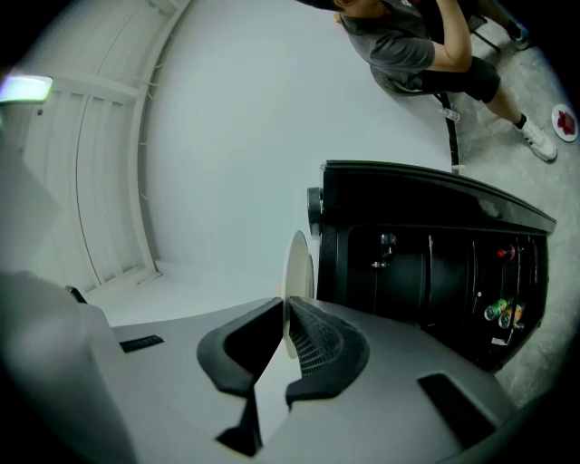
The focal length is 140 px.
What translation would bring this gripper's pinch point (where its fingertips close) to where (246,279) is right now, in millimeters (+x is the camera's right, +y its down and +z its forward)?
(-314, 302, 840)

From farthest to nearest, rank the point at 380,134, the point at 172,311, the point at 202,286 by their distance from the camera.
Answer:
the point at 202,286, the point at 172,311, the point at 380,134

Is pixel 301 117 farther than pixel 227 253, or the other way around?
pixel 227 253

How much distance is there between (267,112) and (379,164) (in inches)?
33.67

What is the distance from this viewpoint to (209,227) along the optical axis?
91.5 cm

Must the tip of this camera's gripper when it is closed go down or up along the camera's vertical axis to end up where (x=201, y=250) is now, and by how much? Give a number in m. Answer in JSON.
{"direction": "down", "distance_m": 0.104}

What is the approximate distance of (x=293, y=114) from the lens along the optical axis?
0.628 m

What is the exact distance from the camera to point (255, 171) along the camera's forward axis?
29.66 inches

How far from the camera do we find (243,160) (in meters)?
0.749

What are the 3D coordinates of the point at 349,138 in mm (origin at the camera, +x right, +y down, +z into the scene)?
(314, -492, 609)

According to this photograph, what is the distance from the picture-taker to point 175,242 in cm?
104.6

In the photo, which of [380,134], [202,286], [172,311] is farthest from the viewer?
[202,286]

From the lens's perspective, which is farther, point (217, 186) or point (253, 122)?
point (217, 186)

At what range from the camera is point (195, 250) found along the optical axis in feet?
3.295

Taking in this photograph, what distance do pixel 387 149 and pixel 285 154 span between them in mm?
564

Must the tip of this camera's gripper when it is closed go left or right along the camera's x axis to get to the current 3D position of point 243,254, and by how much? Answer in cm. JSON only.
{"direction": "left", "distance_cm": 31.4}

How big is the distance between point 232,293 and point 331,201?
1.148 meters

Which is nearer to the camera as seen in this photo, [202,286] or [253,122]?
[253,122]

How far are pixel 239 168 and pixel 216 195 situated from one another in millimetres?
250

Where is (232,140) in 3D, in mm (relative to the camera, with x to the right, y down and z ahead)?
(-359, -570, 726)

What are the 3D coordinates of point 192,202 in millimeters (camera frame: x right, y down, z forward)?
(-735, -216, 896)

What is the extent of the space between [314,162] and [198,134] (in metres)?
0.863

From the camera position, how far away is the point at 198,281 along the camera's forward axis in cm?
107.0

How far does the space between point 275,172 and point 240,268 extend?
2.285ft

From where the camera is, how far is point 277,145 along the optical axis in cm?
69.1

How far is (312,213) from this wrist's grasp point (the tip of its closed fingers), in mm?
84

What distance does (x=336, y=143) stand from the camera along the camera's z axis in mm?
631
